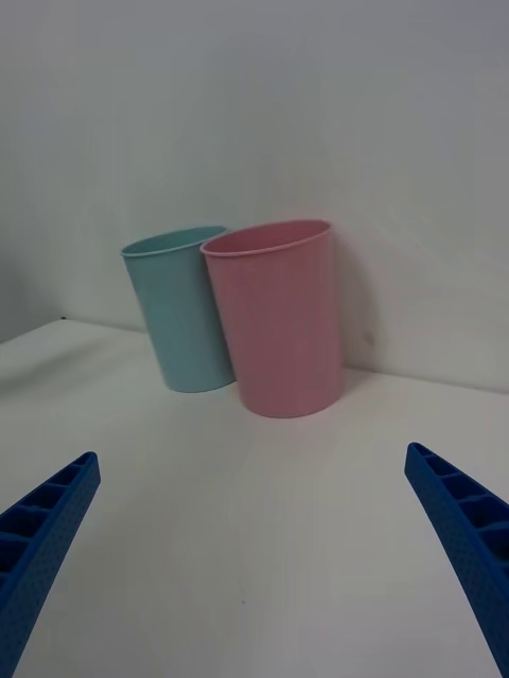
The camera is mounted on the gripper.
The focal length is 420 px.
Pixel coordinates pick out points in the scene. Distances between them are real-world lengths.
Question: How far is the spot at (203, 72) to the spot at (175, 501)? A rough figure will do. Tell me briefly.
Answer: Somewhere around 22 inches.

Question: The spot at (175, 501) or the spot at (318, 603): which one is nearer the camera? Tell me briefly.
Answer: Closer: the spot at (318, 603)

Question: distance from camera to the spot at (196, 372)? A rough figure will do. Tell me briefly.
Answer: Around 25 inches.

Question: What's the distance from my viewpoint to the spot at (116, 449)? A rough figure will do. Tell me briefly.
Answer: Approximately 21 inches.

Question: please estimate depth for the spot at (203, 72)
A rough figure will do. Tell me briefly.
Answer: The depth is 22 inches.

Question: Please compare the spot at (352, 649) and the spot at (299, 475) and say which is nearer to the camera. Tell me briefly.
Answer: Going with the spot at (352, 649).

